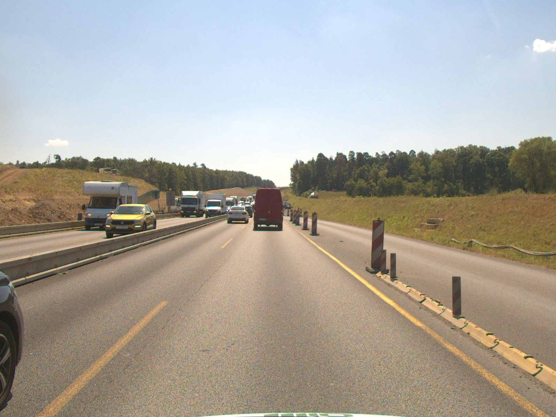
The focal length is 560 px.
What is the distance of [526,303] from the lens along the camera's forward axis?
927 centimetres

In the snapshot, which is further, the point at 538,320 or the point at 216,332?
the point at 538,320

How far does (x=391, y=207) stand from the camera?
5696cm

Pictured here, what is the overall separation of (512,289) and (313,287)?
12.5 feet

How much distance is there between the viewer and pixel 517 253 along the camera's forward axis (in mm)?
19846

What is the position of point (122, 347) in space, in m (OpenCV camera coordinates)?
(-1.70, 1.45, 6.14)

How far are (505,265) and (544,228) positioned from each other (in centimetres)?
1062

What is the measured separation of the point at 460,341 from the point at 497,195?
3188cm

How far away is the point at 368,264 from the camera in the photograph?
15357mm

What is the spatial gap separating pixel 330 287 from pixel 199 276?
3.11m

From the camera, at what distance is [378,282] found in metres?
11.7

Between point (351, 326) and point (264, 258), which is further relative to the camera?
point (264, 258)

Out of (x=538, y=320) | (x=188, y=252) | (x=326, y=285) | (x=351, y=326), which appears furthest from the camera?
(x=188, y=252)

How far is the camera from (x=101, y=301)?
910 cm

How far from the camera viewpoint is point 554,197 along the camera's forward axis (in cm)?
2774

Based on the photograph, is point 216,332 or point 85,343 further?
point 216,332

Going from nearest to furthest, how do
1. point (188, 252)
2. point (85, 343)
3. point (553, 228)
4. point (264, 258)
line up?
point (85, 343), point (264, 258), point (188, 252), point (553, 228)

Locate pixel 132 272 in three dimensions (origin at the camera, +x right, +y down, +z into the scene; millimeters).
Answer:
(-3384, 1409, 13045)

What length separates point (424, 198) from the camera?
185 feet

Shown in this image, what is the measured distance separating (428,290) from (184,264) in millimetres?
6806

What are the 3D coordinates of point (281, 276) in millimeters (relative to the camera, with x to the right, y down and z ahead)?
(87, 1438, 12437)

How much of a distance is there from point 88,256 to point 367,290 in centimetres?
794

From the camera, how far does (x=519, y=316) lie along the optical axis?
8.04 meters
